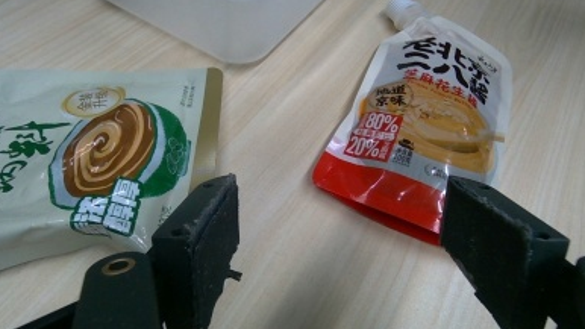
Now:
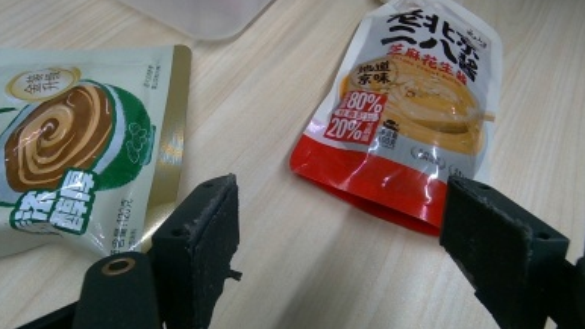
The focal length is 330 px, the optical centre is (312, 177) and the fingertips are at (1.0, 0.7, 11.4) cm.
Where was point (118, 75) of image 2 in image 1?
[158, 94]
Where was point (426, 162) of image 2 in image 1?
[439, 179]
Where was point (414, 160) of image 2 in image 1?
[427, 176]
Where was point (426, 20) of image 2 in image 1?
[439, 47]
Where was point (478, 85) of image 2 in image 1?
[488, 108]
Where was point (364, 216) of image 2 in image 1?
[381, 228]
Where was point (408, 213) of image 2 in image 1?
[421, 225]
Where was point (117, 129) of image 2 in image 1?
[158, 143]
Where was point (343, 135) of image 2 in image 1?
[361, 152]
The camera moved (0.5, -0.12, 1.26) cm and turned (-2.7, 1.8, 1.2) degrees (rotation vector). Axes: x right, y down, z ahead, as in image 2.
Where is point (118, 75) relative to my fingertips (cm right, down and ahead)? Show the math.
In image 1: (158, 94)
Lens distortion: small
Without the rotation = (158, 94) rotated by (2.7, -1.8, -1.2) degrees = (141, 79)
Parallax in x = 141 - 118 = 23 px
Pixels from centre = 141 - 312 = -171 px
Depth = (focal length * move right - pixels from centre * move ahead) / parallax = (330 * 0.5 - (-171) * 1.26) / 23 = (165 - (-215.46)) / 23 = 380.46 / 23 = 16.5 cm
Right of the camera = (x - centre x) * depth / focal length = (118 - 312) * 16.5 / 330 = -9.7 cm
Down from the camera = (y - centre y) * depth / focal length = (75 - 177) * 16.5 / 330 = -5.1 cm
Offset = (right, down, depth) - fingertips = (-9.7, -5.1, 16.5) - (1.0, 0.7, 11.4) = (-10.7, -5.8, 5.1) cm
Between the fingers? no
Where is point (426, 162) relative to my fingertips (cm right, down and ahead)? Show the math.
In image 1: (439, 179)
Lens distortion: small
Without the rotation = (439, 179) rotated by (2.7, -1.8, -1.2) degrees = (427, 161)
Parallax in x = 427 - 426 = 1 px, too small to triangulate
Depth by eye: about 14.5 cm
Right of the camera = (x - centre x) * depth / focal length = (426 - 312) * 14.5 / 330 = 5.0 cm
Down from the camera = (y - centre y) * depth / focal length = (162 - 177) * 14.5 / 330 = -0.7 cm
Offset = (right, down, depth) - fingertips = (5.0, -0.7, 14.5) - (1.0, 0.7, 11.4) = (4.0, -1.4, 3.1) cm
Between the fingers? no
